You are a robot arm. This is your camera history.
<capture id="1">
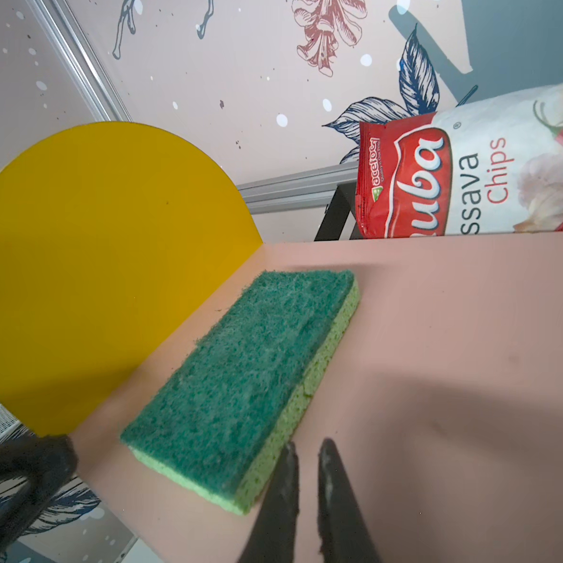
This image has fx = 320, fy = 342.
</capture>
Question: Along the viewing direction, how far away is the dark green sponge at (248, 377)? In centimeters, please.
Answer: About 14.0 cm

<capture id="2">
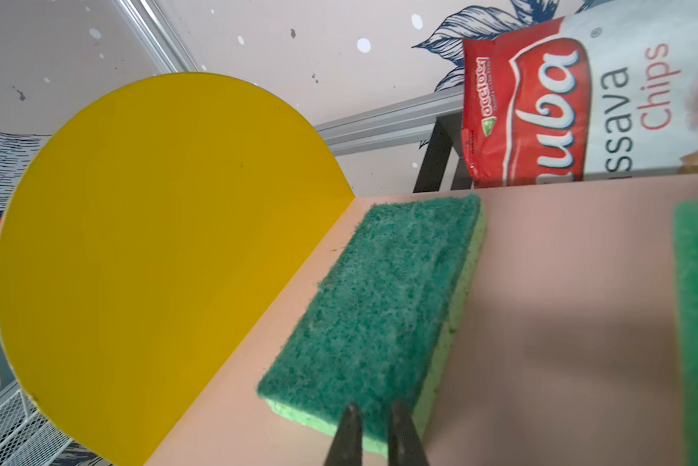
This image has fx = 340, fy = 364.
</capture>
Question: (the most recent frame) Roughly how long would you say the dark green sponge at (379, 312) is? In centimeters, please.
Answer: About 11.3 cm

